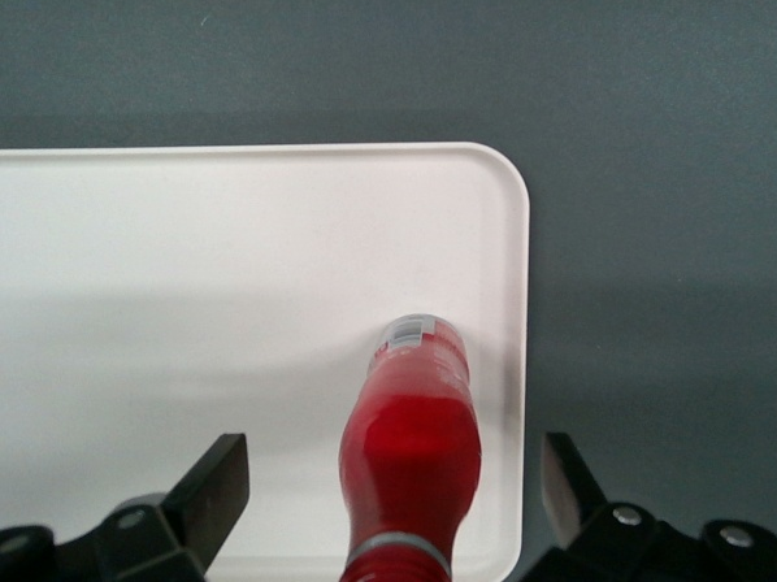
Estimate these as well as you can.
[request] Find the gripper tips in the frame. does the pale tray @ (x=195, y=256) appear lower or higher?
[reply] In the frame, the pale tray @ (x=195, y=256) appears higher than the gripper tips.
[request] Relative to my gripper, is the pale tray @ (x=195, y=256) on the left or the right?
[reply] Left, no doubt.
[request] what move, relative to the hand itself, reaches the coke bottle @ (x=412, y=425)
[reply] It's 7 mm right, 8 mm up and 4 mm back.
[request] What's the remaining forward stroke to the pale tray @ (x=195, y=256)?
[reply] 131 mm along the approach axis.
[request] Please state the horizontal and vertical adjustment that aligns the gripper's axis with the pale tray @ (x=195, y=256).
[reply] Aligning the claw with the pale tray @ (x=195, y=256) in the end effector's frame takes 118 mm left and 45 mm up.
